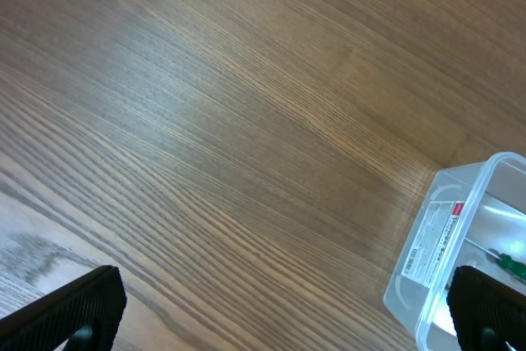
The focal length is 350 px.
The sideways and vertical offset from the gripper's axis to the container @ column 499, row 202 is 23.7 cm to the right and 14.1 cm down.
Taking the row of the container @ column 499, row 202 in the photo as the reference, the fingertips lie below it.
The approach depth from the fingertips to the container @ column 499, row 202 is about 25.6 cm.
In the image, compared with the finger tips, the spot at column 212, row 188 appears higher.
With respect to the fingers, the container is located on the right.
